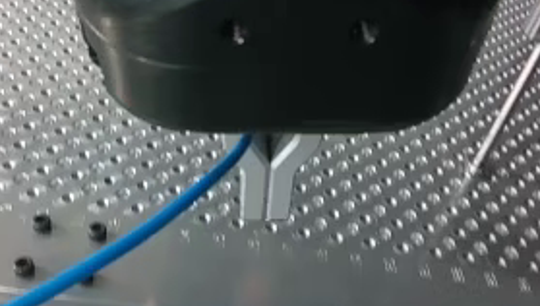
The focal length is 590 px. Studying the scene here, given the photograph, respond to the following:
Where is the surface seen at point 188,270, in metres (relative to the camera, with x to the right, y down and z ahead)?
(-0.043, 0.062, 0.309)

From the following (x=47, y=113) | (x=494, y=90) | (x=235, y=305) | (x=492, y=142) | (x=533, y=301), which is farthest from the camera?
(x=494, y=90)

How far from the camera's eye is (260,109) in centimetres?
8.8

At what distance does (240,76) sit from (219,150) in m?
0.313

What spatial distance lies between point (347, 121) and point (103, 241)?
0.250 m

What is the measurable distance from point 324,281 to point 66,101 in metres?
0.216

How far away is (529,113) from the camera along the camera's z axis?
0.519m

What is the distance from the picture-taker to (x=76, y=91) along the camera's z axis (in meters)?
0.414

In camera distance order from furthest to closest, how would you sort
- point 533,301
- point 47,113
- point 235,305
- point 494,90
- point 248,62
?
1. point 494,90
2. point 47,113
3. point 533,301
4. point 235,305
5. point 248,62

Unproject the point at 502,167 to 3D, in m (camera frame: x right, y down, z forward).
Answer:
(0.169, 0.011, 0.446)

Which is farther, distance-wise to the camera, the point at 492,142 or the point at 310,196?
the point at 492,142

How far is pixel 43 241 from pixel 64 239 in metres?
0.011

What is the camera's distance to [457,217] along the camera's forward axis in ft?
1.279

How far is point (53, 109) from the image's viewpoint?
15.46 inches

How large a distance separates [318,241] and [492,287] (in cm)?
10.2

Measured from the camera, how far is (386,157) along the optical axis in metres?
0.426

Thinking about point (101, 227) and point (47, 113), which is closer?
point (101, 227)

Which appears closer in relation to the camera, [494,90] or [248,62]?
[248,62]

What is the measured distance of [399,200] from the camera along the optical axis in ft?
1.282

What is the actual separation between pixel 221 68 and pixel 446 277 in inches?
11.68

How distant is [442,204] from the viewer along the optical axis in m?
0.397

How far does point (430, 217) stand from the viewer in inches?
15.13

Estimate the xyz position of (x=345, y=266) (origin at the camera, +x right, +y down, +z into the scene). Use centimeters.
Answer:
(4.3, 6.4, 33.5)
